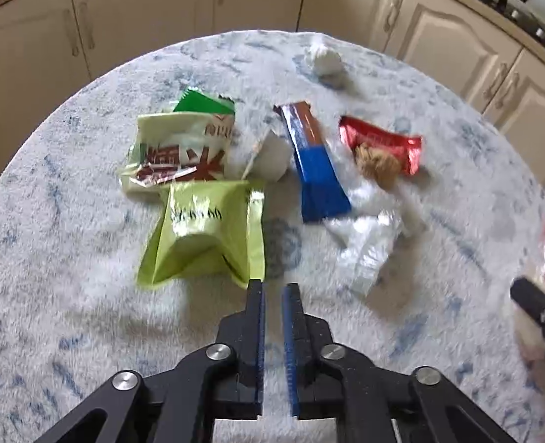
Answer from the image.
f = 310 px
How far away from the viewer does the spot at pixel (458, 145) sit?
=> 0.260 meters
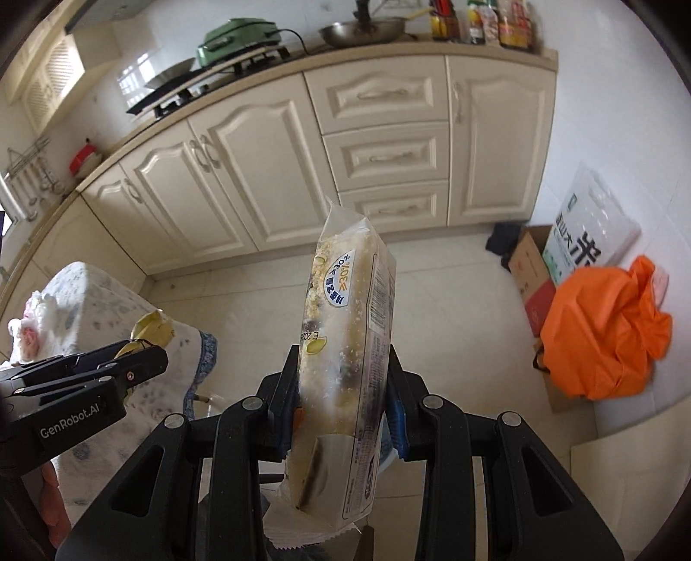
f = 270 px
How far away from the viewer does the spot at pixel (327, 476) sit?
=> 0.069 meters
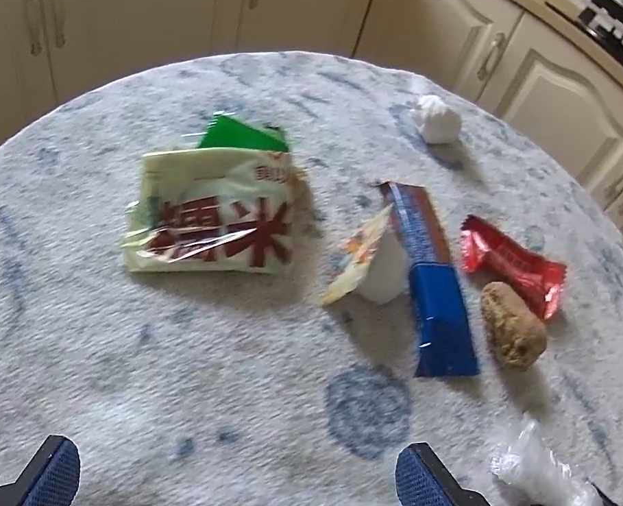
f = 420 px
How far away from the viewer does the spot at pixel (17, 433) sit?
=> 0.114 meters
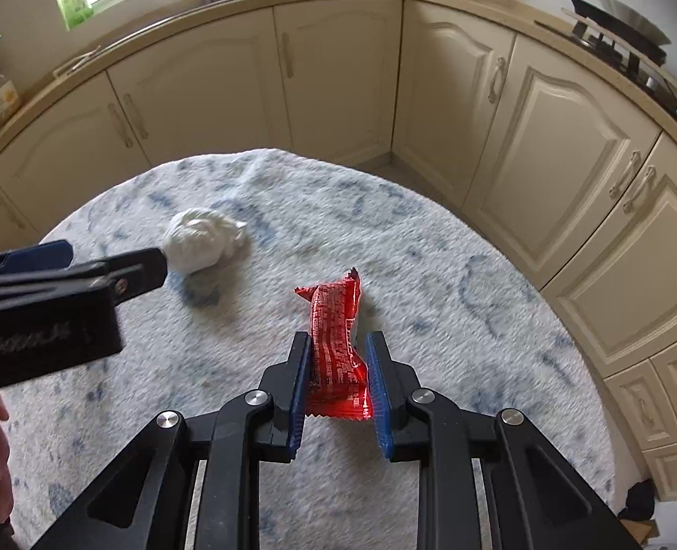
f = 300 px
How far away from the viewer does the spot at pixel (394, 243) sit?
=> 0.164 meters
